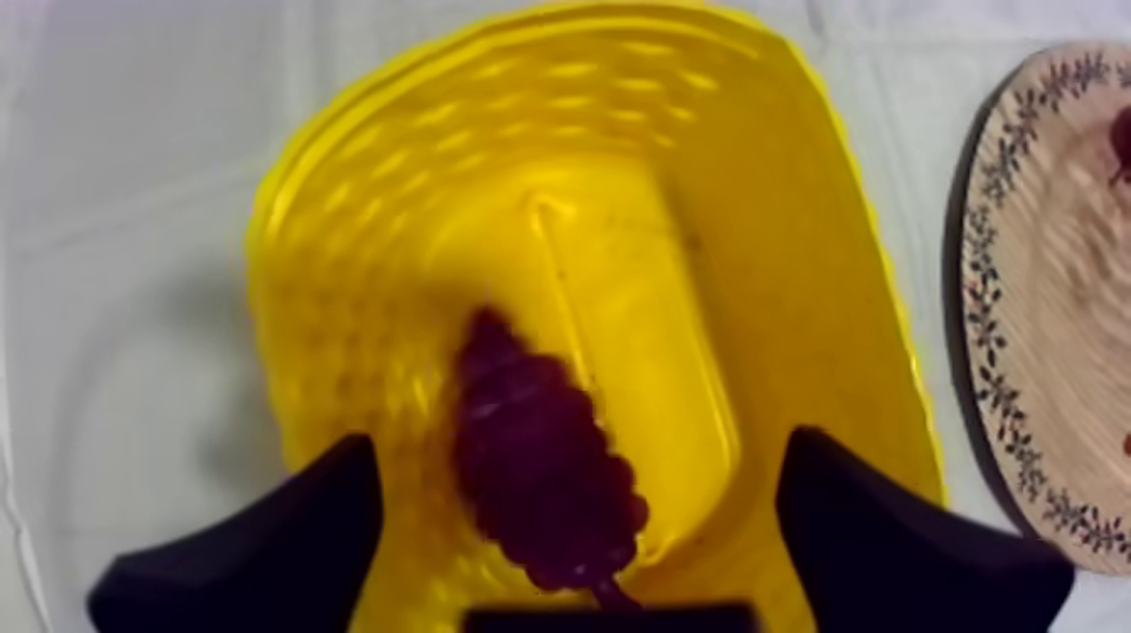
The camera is 294 mm above the tabletop.
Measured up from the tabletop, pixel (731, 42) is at 101 mm.
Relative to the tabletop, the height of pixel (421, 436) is 27 mm.
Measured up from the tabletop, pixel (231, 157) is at 0 mm.
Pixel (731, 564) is 19 mm above the tabletop.
